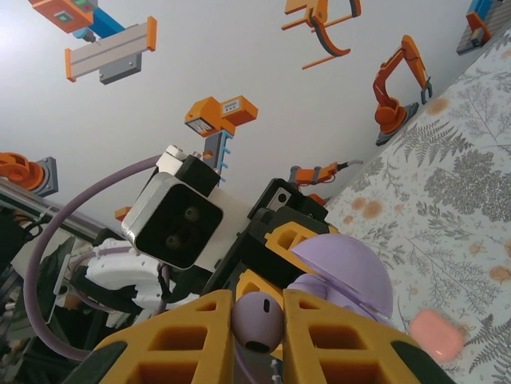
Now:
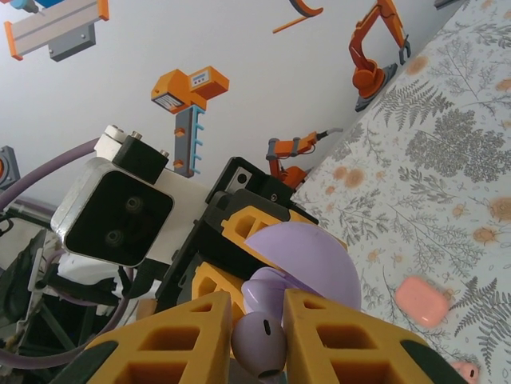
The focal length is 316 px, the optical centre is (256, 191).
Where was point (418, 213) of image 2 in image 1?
[435, 247]
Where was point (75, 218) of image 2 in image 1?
[145, 221]
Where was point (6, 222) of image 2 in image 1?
[37, 227]
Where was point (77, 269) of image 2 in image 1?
[105, 273]
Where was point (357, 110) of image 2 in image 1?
[377, 144]
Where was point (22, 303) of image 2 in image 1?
[46, 306]
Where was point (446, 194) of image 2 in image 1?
[463, 230]
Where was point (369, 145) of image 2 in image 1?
[388, 178]
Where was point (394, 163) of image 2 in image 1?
[413, 198]
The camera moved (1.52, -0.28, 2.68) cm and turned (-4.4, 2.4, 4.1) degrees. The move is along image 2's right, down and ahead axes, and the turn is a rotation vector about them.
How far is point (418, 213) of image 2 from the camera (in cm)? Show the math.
Match in image 1: (435, 247)
Lens distortion: small
With the camera's turn undone = (435, 247) rotated by (4.4, -2.4, -4.1) degrees = (419, 209)
Parallax in y = 209 - 213 = -4 px, too small to triangulate
Depth: about 44.8 cm
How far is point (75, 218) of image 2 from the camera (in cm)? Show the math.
Match in image 1: (145, 221)
Lens distortion: small
With the camera's turn undone = (145, 221) rotated by (4.4, -2.4, -4.1) degrees = (132, 205)
Parallax in x = 132 - 75 = 57 px
Pixels from centre = 132 - 256 = -124 px
Depth = (focal length * move right - pixels from centre * move ahead) / parallax = (316 * 1.52 - (-124) * 2.68) / 57 = (480.32 - (-332.32)) / 57 = 812.64 / 57 = 14.3 cm
